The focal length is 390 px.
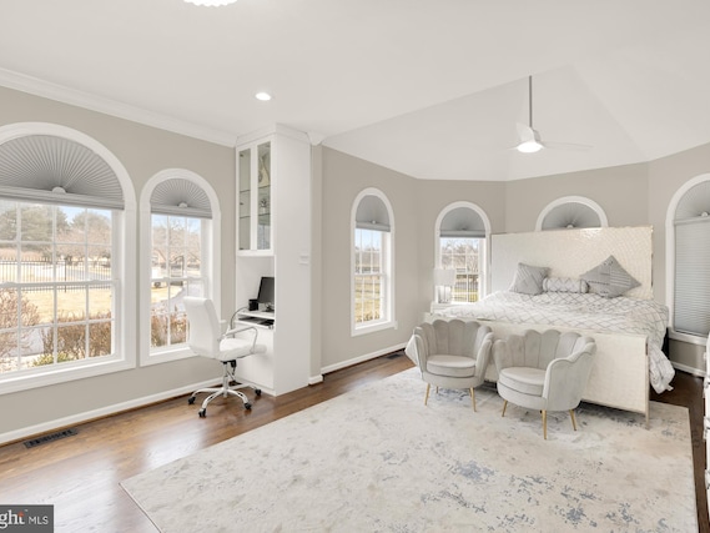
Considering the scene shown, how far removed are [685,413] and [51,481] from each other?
4980 millimetres

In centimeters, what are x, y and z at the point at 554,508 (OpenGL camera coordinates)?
(112, -136, -213)

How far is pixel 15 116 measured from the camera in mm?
3070

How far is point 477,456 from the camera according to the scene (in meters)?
2.72

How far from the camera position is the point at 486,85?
3122 millimetres

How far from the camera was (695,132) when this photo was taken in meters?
4.38

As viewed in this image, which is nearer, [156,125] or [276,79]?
[276,79]

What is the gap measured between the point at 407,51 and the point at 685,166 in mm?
4319

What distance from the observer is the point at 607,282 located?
17.1 feet

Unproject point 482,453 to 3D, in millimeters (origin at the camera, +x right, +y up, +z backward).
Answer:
(922, -1352, -2758)

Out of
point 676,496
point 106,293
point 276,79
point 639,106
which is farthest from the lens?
point 639,106

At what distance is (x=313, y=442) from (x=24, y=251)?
279 cm

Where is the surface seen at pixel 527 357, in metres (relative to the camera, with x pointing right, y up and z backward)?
(1.66, -0.88, -3.67)

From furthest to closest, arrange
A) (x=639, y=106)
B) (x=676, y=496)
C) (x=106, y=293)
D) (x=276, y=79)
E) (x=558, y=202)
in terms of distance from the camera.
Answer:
(x=558, y=202)
(x=639, y=106)
(x=106, y=293)
(x=276, y=79)
(x=676, y=496)

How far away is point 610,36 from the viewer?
241 centimetres

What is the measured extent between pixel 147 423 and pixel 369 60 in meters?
3.43

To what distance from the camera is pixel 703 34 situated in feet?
10.5

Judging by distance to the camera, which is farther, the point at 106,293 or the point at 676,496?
the point at 106,293

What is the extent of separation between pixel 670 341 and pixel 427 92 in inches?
180

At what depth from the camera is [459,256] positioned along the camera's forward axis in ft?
21.6

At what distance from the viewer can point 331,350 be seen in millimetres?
4922

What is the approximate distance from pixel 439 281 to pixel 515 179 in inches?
86.3

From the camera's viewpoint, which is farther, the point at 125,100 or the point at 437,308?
the point at 437,308
